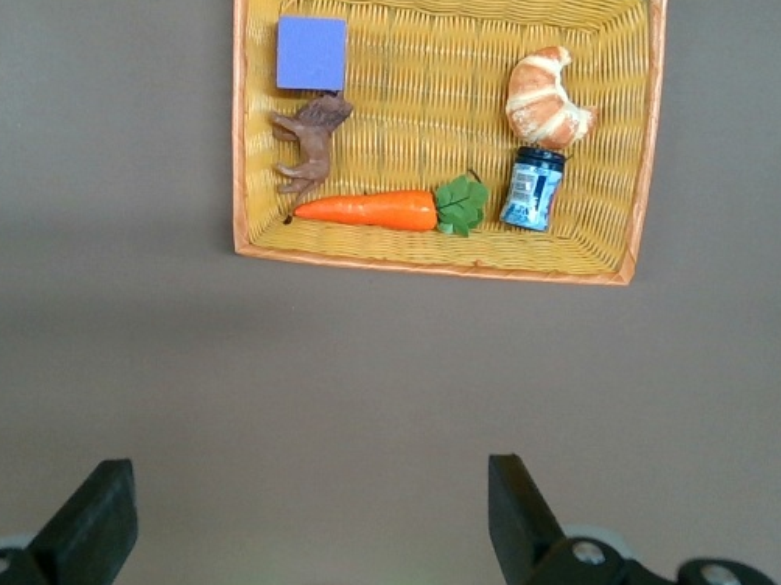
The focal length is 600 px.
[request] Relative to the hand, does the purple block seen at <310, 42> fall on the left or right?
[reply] Should be left.
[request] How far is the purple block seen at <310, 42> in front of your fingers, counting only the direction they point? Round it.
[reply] 16 in from the fingertips.
